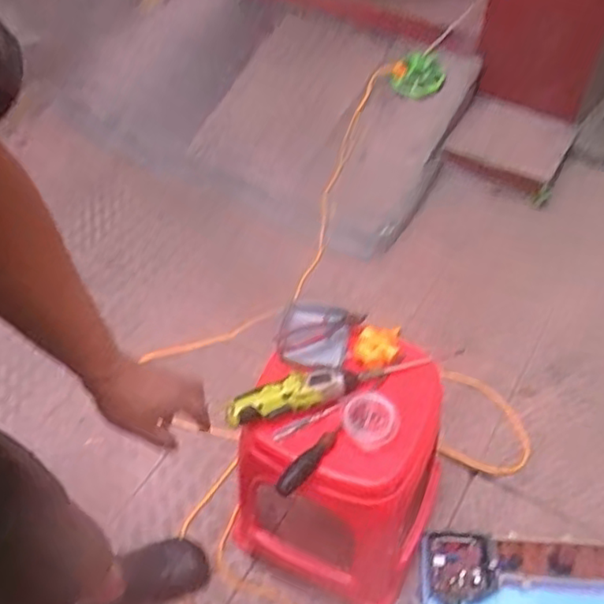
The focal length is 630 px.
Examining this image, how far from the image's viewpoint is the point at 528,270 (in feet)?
6.043

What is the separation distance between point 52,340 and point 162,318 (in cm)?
132.6

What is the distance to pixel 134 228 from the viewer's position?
2.077 meters

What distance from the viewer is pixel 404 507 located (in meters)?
1.210

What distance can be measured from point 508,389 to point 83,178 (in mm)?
1560

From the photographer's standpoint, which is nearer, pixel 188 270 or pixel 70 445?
pixel 70 445

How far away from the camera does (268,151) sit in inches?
82.74

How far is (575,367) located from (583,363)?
0.086ft

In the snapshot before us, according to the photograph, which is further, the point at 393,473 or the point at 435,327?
the point at 435,327

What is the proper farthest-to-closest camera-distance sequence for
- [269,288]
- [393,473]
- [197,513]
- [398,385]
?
1. [269,288]
2. [197,513]
3. [398,385]
4. [393,473]

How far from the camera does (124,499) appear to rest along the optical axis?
150.4 cm

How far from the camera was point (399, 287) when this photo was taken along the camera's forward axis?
71.15 inches

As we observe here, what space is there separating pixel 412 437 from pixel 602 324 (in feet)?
3.241

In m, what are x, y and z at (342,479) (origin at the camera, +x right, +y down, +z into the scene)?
(0.060, 0.264, 0.934)

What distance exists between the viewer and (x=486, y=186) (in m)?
2.039

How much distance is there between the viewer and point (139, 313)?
191.2 cm

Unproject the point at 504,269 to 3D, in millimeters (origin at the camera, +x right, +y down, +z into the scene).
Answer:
(592, -96, 1840)

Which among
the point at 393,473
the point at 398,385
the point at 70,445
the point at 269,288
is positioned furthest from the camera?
the point at 269,288

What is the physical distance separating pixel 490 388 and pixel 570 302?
43.0cm

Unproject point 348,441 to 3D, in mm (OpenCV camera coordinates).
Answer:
(68, 207, 930)

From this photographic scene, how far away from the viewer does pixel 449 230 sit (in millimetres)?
1890

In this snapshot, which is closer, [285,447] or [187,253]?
[285,447]

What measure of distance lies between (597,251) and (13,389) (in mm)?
1718
